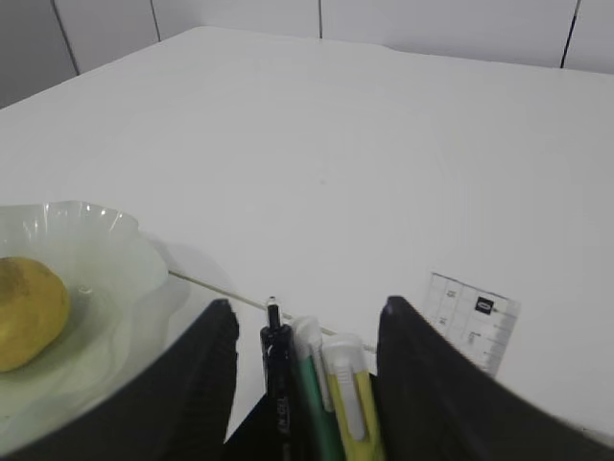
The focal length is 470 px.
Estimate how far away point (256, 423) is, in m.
0.169
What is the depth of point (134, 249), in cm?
33.8
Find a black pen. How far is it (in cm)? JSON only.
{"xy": [278, 364], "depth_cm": 16.7}
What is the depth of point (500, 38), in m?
0.744
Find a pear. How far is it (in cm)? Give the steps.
Location: (30, 311)
Endpoints: (35, 260), (35, 357)
Size in the image = 357 − 260 = 97 px
True size ≈ 6.3 cm
Depth = focal length × true size / size in the image = 470 × 6.3 / 97 = 30.5 cm
